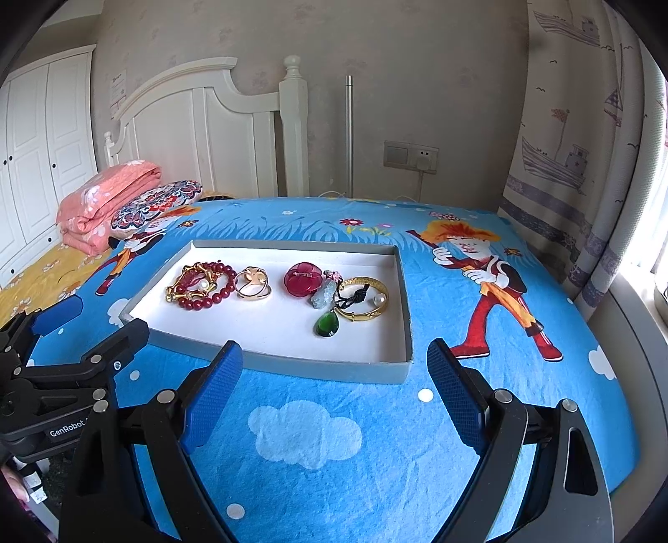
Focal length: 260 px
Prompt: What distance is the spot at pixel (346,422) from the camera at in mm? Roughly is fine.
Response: 165mm

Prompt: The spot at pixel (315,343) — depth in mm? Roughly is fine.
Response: 225mm

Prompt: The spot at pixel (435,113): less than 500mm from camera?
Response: no

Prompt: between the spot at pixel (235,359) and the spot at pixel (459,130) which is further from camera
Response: the spot at pixel (459,130)

